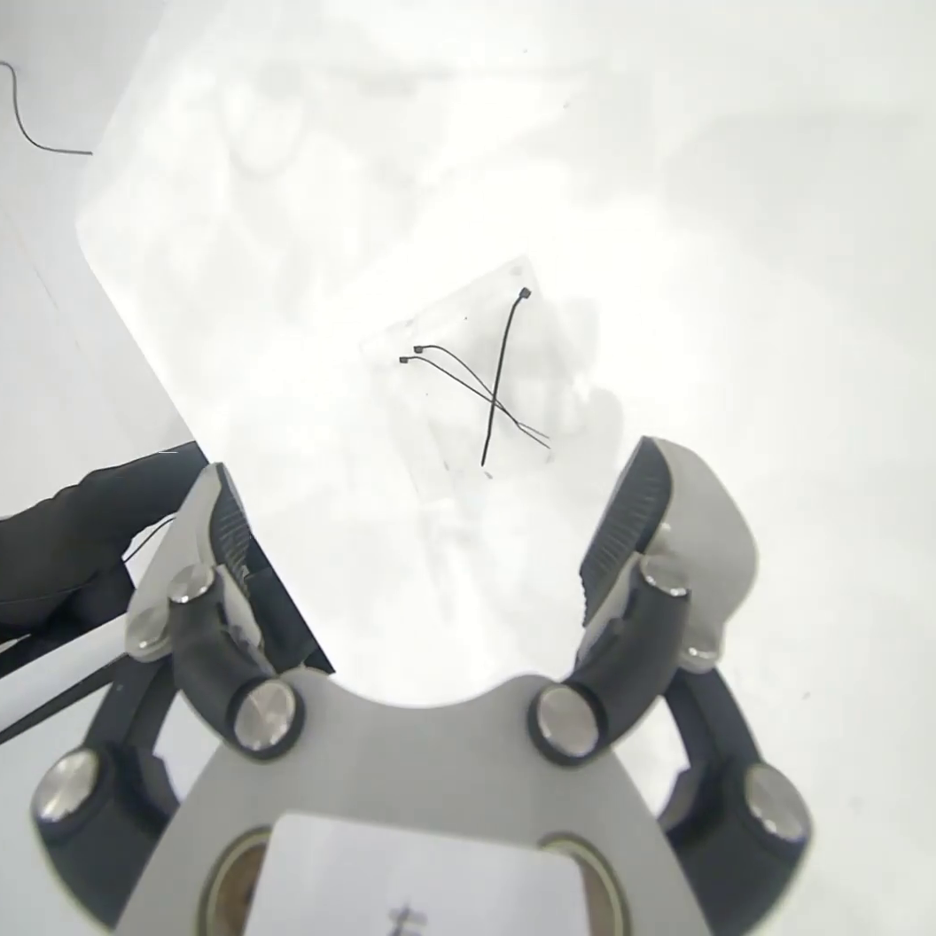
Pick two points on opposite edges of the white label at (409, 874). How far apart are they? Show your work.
Real size: about 3.6 cm
Endpoints: (261, 874), (580, 874)
Size in pixels = 580 - 261 = 319 px
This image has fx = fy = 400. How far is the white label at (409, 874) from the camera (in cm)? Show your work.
Distance from the camera = focal length * real size / size in pixels = 400 * 3.6 / 319 = 4.5 cm
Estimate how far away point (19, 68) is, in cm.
127.2
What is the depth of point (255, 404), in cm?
29.0
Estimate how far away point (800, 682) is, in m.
0.19
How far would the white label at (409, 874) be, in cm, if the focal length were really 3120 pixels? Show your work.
Distance from the camera = focal length * real size / size in pixels = 3120 * 3.6 / 319 = 35.2 cm
